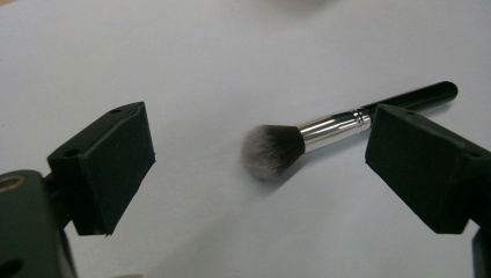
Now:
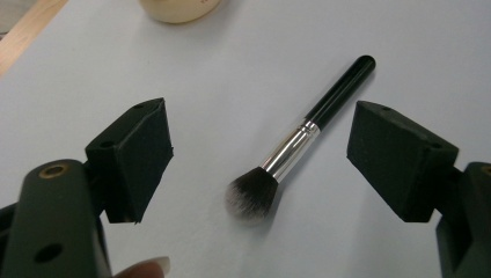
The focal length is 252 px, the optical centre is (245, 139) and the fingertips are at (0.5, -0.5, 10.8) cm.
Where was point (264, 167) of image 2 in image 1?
[299, 128]
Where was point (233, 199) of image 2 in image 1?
[255, 137]
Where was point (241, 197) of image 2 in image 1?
[264, 137]
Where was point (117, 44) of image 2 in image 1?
out of view
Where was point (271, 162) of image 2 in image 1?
[307, 127]
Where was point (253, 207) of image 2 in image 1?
[270, 154]
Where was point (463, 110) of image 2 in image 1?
out of view
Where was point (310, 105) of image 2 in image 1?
[368, 102]
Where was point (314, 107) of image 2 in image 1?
[371, 103]
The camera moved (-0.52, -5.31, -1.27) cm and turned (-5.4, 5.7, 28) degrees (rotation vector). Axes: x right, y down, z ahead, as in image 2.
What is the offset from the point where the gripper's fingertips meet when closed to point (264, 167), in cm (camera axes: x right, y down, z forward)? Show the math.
Same point in image 1: (299, 128)
Lens distortion: small
Corrected for the turn = (299, 128) rotated by (5.4, -5.7, -28) degrees = (258, 87)
Shift in y = 87 - 167 = -80 px
Pixels from centre = 87 - 139 = -52 px
Depth = (focal length · move down - pixels from centre · move ahead) / shift = (252 · (-5.31) - (-52) · (-1.27)) / (-80) = (-1338.12 - 66.04) / (-80) = -1404.16 / (-80) = 17.6 cm
Right of the camera = (x - centre x) · depth / focal length = (264 - 245) · 17.6 / 252 = 1.3 cm
Down from the camera = (y - centre y) · depth / focal length = (167 - 139) · 17.6 / 252 = 2.0 cm
From the fingertips = (right, down, depth) - fingertips = (1.3, 2.0, 17.6) - (0.5, -0.5, 10.8) = (0.8, 2.5, 6.8) cm
Between the fingers? no
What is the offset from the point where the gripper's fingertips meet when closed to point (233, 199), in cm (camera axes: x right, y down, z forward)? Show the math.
Same point in image 1: (255, 137)
Lens distortion: small
Corrected for the turn = (255, 137) rotated by (5.4, -5.7, -28) degrees = (223, 116)
Shift in y = 116 - 199 = -83 px
Pixels from centre = 116 - 139 = -23 px
Depth = (focal length · move down - pixels from centre · move ahead) / shift = (252 · (-5.31) - (-23) · (-1.27)) / (-83) = (-1338.12 - 29.21) / (-83) = -1367.33 / (-83) = 16.5 cm
Right of the camera = (x - centre x) · depth / focal length = (233 - 245) · 16.5 / 252 = -0.8 cm
Down from the camera = (y - centre y) · depth / focal length = (199 - 139) · 16.5 / 252 = 3.9 cm
From the fingertips = (right, down, depth) - fingertips = (-0.8, 3.9, 16.5) - (0.5, -0.5, 10.8) = (-1.3, 4.4, 5.7) cm
Between the fingers? no
